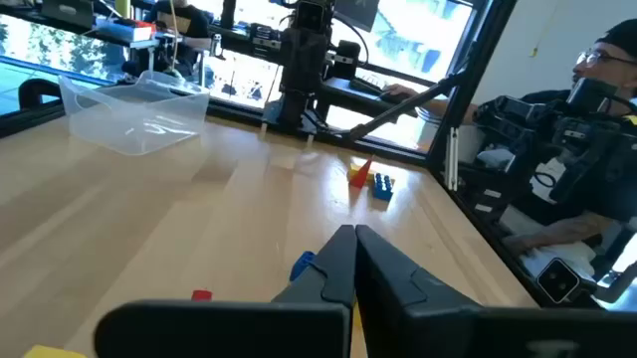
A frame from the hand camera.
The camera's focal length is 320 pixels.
Q1. hey which is further back, the surface at 218,217 or the surface at 46,102
A1. the surface at 46,102

Q2. From where the camera is, is the surface at 66,201 the more distant one compared to the surface at 456,210?
A2. no

Q3. Can you tell me which is farther away, the surface at 158,84 or the surface at 344,201?
A3. the surface at 158,84

Q4. Say the depth of the surface at 0,50.
A4. 286.0 centimeters

